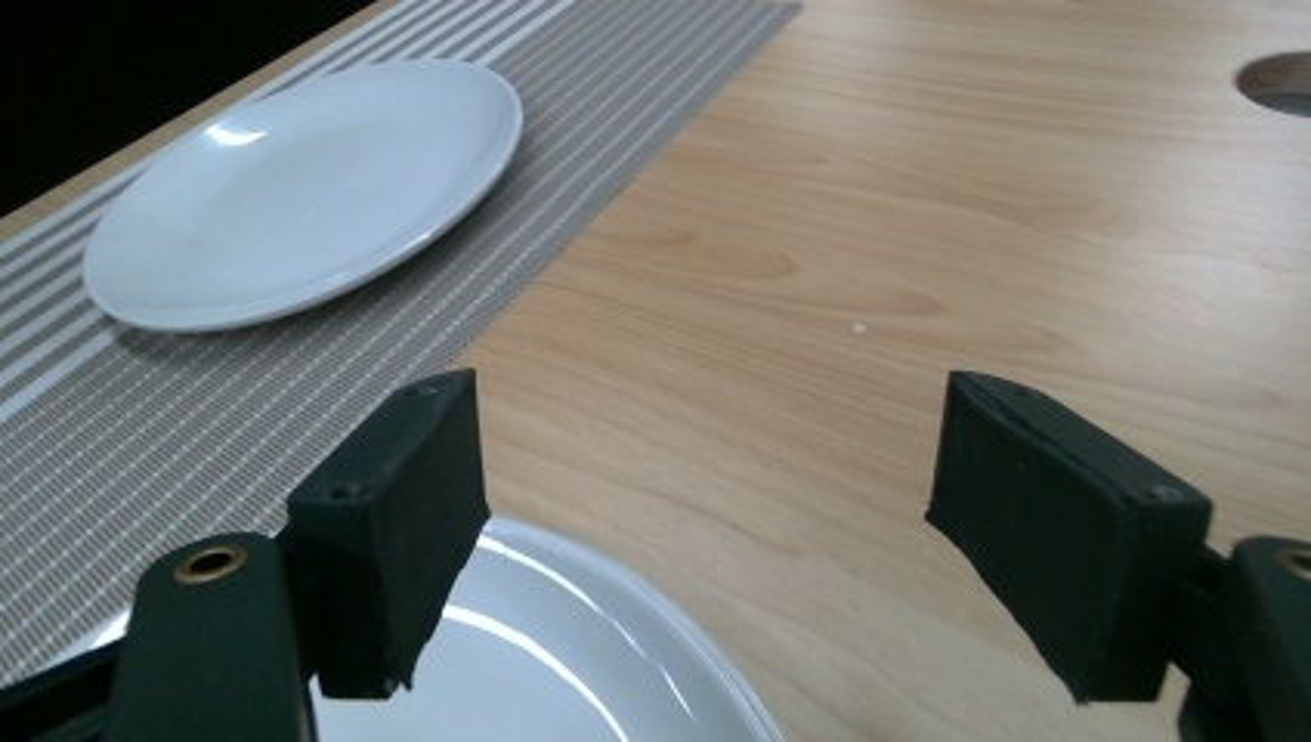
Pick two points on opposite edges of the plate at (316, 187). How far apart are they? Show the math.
Real span ≈ 19.7 cm
Edge pixels: (84, 283), (521, 109)
Span in pixels = sqrt((521 - 84)^2 + (283 - 109)^2) = 470 px
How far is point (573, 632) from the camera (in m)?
0.14
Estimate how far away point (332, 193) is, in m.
0.32
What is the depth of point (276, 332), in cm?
26.2
